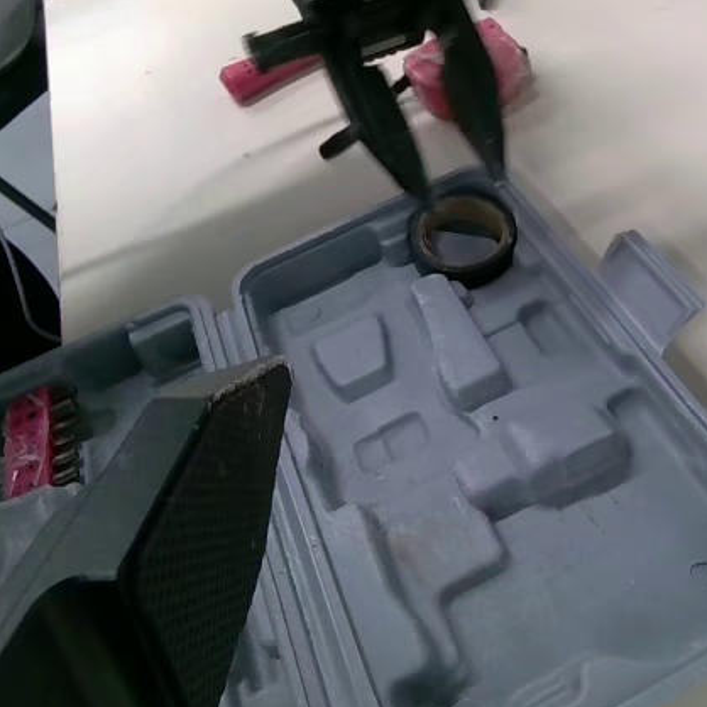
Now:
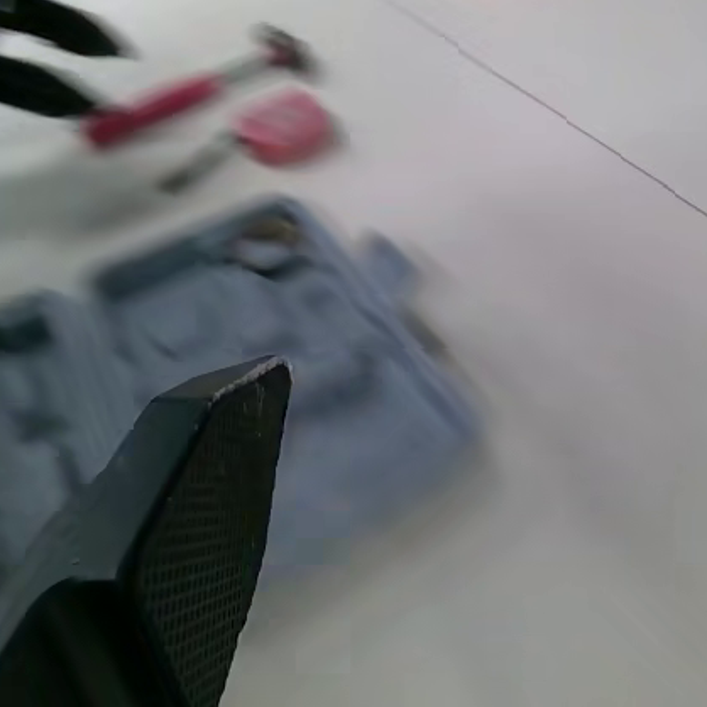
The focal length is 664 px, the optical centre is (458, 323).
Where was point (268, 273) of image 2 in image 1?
[469, 281]
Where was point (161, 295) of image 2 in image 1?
[328, 304]
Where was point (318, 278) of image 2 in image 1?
[540, 293]
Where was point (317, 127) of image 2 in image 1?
[517, 71]
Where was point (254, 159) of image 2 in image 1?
[436, 115]
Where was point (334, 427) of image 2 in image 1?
[576, 528]
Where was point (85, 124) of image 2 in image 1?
[231, 73]
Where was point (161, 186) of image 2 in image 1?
[320, 151]
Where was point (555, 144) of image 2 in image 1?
out of view
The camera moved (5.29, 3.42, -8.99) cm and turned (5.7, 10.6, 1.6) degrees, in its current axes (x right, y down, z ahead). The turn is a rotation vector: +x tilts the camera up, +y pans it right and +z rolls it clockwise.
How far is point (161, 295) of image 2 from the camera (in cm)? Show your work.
Match in image 1: (328, 304)
Lens distortion: small
Without the rotation = (328, 304) rotated by (-5.7, -10.6, -1.6) degrees = (194, 377)
Parallax in y = 377 - 295 = 82 px
Pixels from centre = 377 - 323 = 54 px
Depth = (focal length × move down - pixels from centre × move ahead) / parallax = (664 × 3.42 - 54 × (-8.99)) / 82 = (2270.88 - (-485.46)) / 82 = 2756.34 / 82 = 33.6 cm
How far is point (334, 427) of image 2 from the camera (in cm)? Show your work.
Match in image 1: (576, 528)
Lens distortion: small
Without the rotation = (576, 528) rotated by (-5.7, -10.6, -1.6) degrees = (461, 597)
Parallax in y = 597 - 427 = 170 px
Pixels from centre = 597 - 323 = 274 px
Depth = (focal length × move down - pixels from centre × move ahead) / parallax = (664 × 3.42 - 274 × (-8.99)) / 170 = (2270.88 - (-2463.26)) / 170 = 4734.14 / 170 = 27.8 cm
